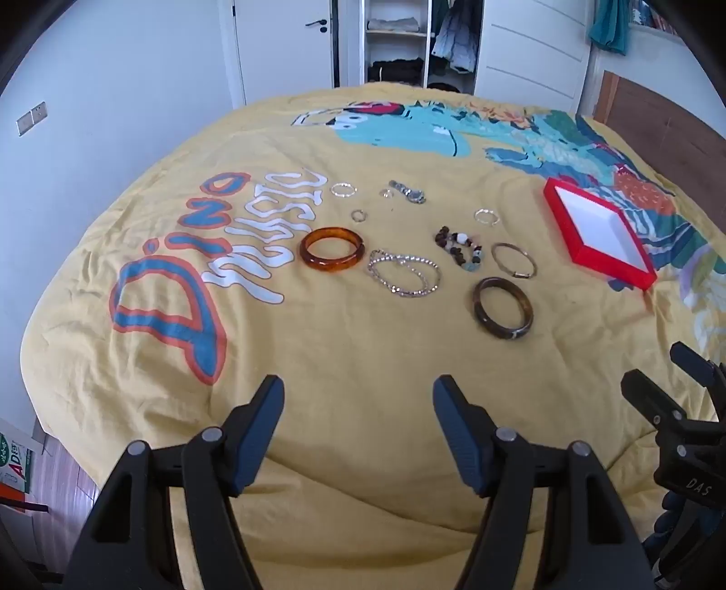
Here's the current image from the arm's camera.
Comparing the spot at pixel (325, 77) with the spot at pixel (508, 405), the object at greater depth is the spot at pixel (325, 77).
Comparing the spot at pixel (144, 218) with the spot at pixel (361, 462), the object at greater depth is the spot at pixel (144, 218).
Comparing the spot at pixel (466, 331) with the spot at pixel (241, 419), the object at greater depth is the spot at pixel (466, 331).
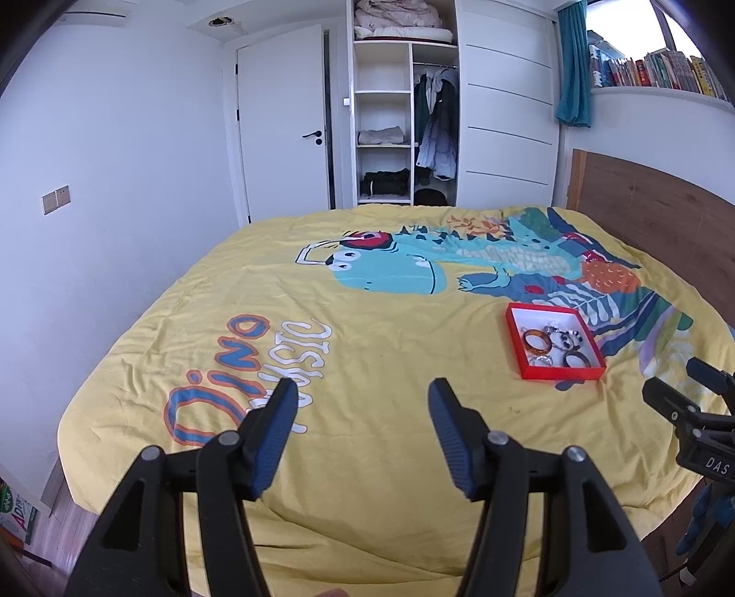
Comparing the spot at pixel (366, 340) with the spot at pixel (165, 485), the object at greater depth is the spot at pixel (366, 340).
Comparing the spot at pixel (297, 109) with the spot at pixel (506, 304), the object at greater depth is the spot at pixel (297, 109).
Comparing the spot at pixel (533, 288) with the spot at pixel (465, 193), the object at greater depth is the spot at pixel (465, 193).
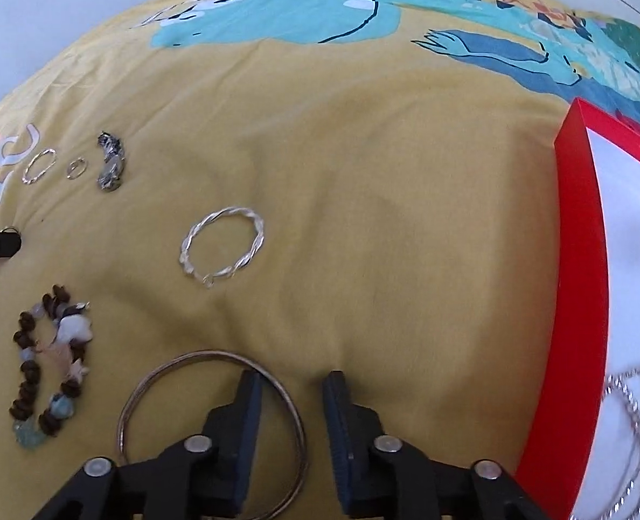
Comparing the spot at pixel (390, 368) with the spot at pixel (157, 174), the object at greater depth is the spot at pixel (157, 174).
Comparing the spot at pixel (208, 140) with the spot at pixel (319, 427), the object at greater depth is the spot at pixel (208, 140).
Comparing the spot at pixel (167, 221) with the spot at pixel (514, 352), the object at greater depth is the spot at pixel (167, 221).
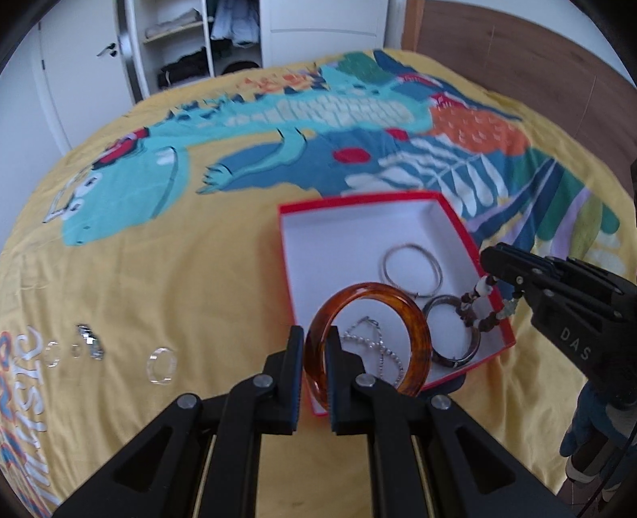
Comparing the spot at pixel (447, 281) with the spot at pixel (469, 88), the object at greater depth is the spot at pixel (469, 88).
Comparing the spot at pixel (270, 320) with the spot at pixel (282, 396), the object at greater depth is the spot at pixel (270, 320).
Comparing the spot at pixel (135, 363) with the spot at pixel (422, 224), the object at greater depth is the spot at pixel (422, 224).
